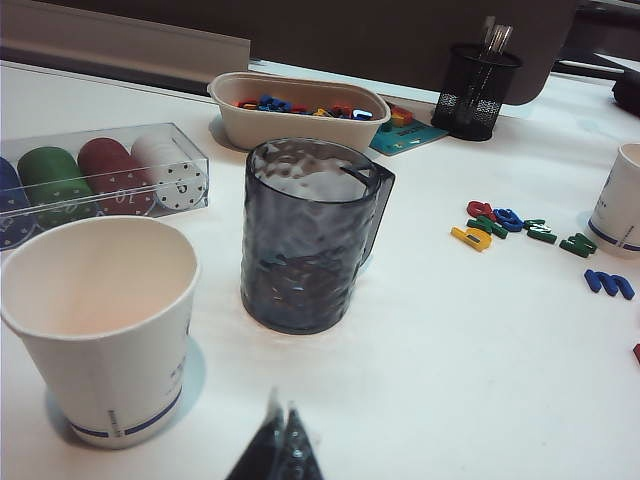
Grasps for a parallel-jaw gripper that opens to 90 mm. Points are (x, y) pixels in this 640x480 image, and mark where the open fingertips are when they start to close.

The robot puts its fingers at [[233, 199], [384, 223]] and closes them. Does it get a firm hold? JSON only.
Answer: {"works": true}

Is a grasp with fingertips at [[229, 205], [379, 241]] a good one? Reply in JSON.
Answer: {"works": true}

